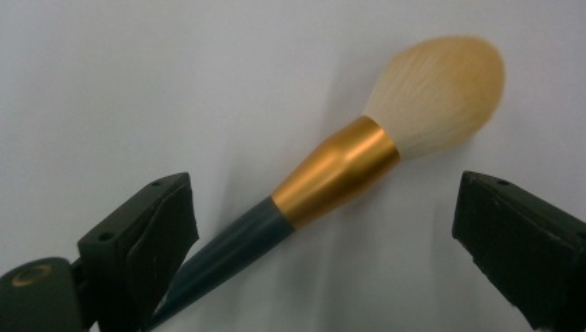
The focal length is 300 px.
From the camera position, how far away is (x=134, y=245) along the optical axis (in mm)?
63

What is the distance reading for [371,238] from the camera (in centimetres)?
12.6

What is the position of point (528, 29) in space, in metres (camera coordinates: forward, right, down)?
(0.138, 0.109, -0.063)

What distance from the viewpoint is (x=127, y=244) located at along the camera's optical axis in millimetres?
61

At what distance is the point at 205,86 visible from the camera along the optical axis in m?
0.133

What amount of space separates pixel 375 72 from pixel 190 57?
8.3 cm

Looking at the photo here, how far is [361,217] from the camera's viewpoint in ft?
0.417

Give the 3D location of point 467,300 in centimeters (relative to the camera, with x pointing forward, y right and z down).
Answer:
(12.4, 7.2, 5.6)

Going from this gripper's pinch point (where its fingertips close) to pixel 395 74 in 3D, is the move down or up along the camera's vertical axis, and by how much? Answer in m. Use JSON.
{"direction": "up", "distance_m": 0.039}

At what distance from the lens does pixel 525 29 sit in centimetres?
13.8

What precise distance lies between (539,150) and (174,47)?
0.554 ft

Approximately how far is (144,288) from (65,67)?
0.393ft

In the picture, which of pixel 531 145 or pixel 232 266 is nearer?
pixel 232 266

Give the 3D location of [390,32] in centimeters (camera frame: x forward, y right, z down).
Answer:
(13.7, 4.4, -6.1)

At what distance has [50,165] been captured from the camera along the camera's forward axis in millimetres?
128

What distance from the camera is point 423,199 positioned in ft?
0.421

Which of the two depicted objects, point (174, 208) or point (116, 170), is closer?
point (174, 208)

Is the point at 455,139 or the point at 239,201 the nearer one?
the point at 455,139

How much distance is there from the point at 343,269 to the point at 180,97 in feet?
0.334

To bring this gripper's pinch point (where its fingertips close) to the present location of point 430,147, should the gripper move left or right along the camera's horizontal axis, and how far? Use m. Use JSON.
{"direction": "right", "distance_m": 0.037}

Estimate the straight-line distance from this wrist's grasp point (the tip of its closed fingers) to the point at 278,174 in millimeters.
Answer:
22

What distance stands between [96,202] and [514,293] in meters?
0.149

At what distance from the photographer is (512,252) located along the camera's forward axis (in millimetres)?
72

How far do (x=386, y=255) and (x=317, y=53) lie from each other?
0.093 metres

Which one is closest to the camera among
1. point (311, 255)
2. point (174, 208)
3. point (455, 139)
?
point (174, 208)

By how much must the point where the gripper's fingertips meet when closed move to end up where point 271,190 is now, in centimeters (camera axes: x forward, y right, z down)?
(1.4, -1.9, 0.3)

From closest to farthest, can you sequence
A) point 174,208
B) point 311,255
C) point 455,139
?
point 174,208, point 455,139, point 311,255
